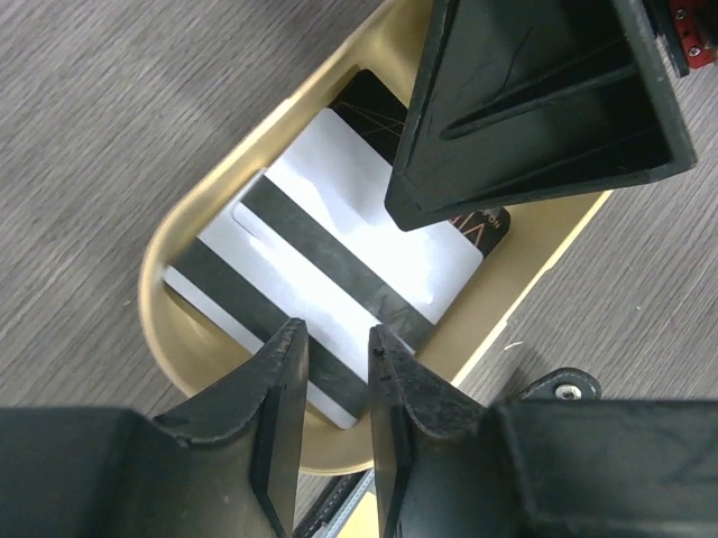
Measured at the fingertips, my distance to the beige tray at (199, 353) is 6 centimetres.
